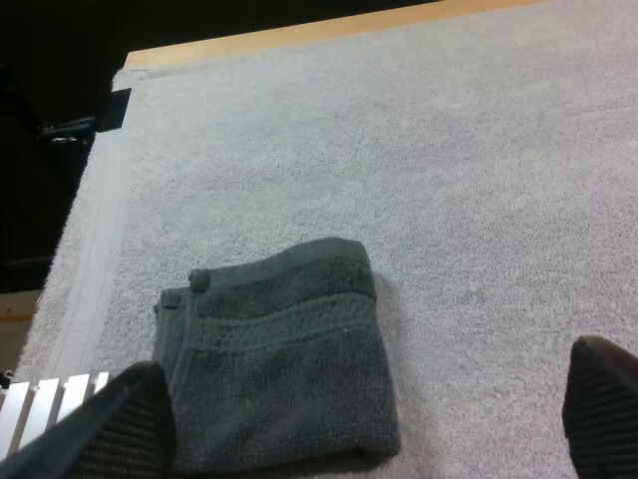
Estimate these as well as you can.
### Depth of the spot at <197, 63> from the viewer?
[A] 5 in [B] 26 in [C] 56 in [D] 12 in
B

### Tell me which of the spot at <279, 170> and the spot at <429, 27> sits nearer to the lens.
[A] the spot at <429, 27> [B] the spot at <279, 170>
B

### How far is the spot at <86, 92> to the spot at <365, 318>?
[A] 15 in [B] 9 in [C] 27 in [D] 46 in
C

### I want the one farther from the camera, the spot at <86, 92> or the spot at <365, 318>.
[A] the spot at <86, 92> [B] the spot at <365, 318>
A

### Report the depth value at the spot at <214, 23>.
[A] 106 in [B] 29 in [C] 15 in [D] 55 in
B

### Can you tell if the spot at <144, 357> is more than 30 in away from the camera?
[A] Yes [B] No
B

